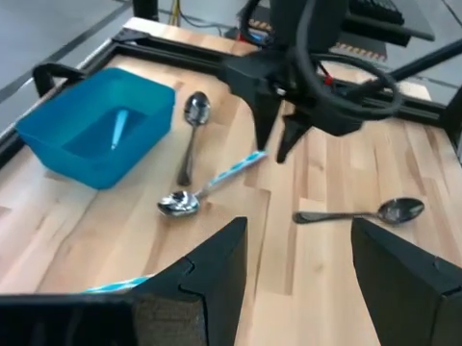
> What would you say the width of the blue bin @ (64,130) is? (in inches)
7.6 inches.
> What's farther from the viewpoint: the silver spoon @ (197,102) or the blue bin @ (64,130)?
The silver spoon.
